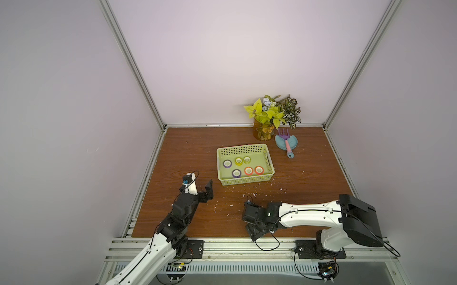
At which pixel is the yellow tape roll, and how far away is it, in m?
(238, 161), 1.033 m
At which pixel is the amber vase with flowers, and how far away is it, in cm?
(267, 113), 93.5 cm
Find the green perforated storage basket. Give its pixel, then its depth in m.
(236, 165), 1.020 m
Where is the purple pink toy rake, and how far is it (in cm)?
(286, 136), 116.6 cm
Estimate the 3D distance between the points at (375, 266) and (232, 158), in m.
0.803
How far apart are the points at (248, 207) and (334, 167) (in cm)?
68.4
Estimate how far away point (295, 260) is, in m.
0.709
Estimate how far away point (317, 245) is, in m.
0.664
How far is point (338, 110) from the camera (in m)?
1.116
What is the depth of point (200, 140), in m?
1.167
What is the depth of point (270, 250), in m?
0.649
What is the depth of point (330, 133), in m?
1.247
